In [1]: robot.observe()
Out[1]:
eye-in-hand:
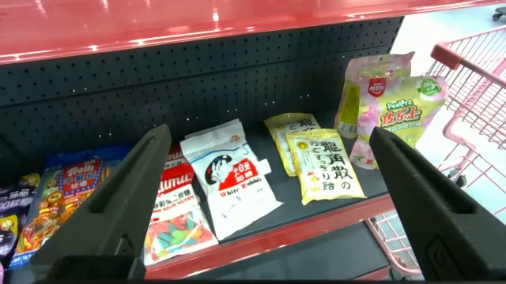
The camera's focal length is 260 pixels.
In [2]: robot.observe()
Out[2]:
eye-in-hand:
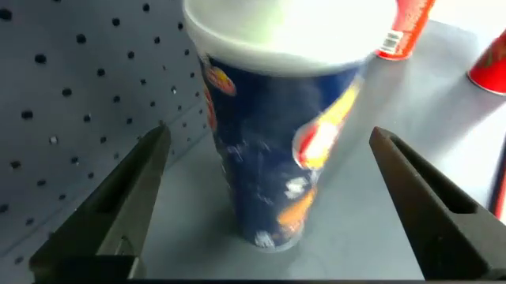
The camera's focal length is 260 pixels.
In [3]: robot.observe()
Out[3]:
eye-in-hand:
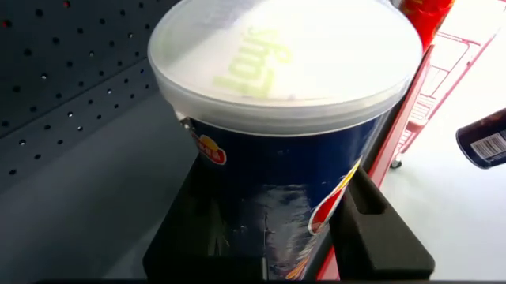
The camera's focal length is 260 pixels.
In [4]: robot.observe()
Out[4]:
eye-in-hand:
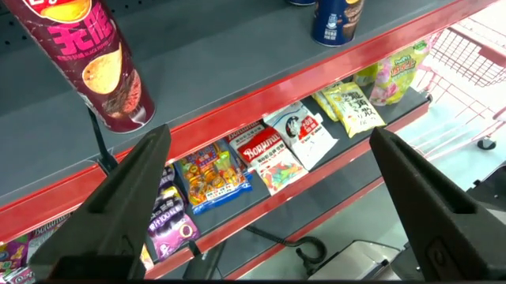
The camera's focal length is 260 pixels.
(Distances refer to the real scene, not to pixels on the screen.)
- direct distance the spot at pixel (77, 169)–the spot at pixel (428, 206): 321 millimetres.
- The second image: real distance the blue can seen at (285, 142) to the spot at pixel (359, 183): 195 millimetres.
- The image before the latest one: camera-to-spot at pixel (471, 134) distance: 366 millimetres.
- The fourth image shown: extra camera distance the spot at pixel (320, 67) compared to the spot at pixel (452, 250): 294 millimetres.
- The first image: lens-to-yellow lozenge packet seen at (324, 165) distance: 560 millimetres.
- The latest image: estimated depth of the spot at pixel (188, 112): 324 millimetres.
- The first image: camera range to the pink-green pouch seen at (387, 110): 506 millimetres.
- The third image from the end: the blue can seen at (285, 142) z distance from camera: 111 millimetres.
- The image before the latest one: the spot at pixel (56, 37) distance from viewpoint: 242 millimetres.
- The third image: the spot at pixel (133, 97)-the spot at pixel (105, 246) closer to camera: The spot at pixel (105, 246).
